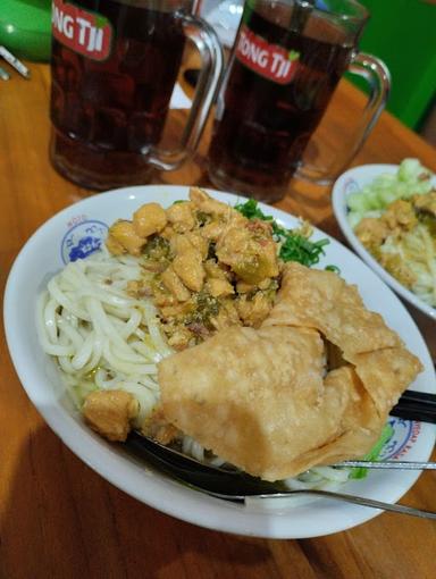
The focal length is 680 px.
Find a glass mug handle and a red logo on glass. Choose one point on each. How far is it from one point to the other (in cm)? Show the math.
Glass mug handle: at (200, 95), depth ~ 43.6 cm
Red logo on glass: at (266, 57), depth ~ 44.0 cm
Difference in the image plane ~ 5.0 cm
Depth difference = 44.0 - 43.6 = 0.4 cm
Distance = sqrt(difference in the image plane**2 + depth difference**2) = sqrt(5.0**2 + 0.4**2) = 5.0 cm
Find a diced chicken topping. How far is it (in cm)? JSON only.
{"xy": [200, 265], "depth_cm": 36.6}
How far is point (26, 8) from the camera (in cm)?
54.9
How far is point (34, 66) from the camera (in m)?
0.570
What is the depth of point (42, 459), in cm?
32.8
